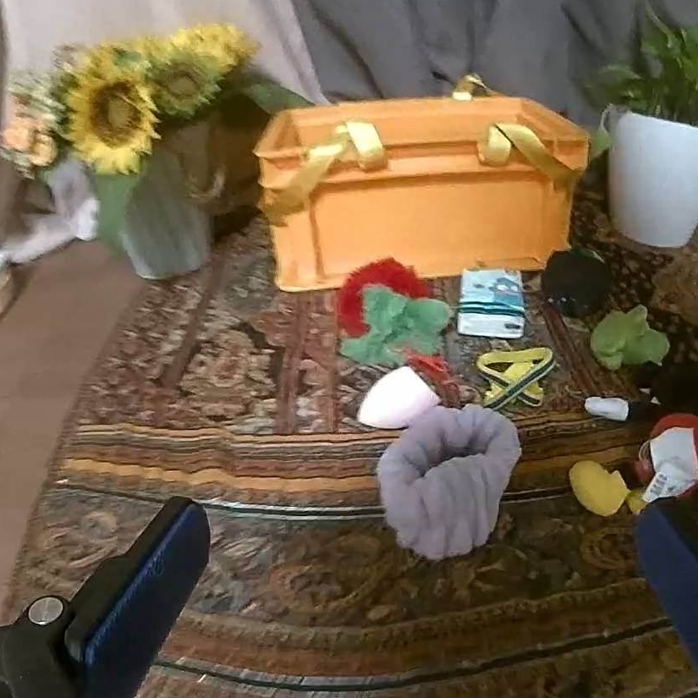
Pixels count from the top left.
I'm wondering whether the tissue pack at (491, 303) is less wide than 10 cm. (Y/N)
Y.
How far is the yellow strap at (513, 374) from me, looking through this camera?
~35.3 cm.
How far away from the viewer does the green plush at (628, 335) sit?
~37.0 cm.
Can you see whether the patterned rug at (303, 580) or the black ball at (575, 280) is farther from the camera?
The black ball.
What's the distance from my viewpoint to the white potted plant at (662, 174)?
~49.8 cm.
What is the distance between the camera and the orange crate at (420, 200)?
~44.3 cm.
